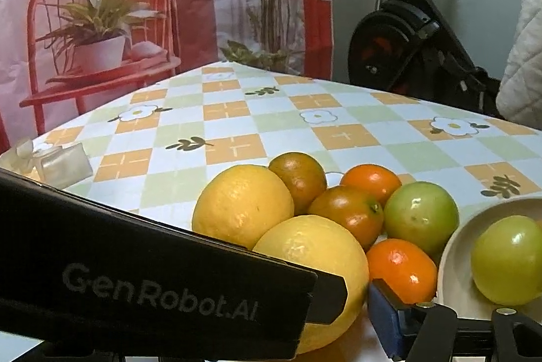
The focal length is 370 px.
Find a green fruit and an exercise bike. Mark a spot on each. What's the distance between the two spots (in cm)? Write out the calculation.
Green fruit: at (420, 211), depth ≈ 19.3 cm
Exercise bike: at (406, 48), depth ≈ 113.5 cm
Difference in the image plane ≈ 58.4 cm
Depth difference = 113.5 − 19.3 = 94.2 cm
Total distance = √(difference in the image plane² + depth difference²) = √(58.4² + 94.2²) = 110.8 cm
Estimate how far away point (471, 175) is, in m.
0.301
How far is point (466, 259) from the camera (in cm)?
19.3
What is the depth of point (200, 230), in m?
0.188
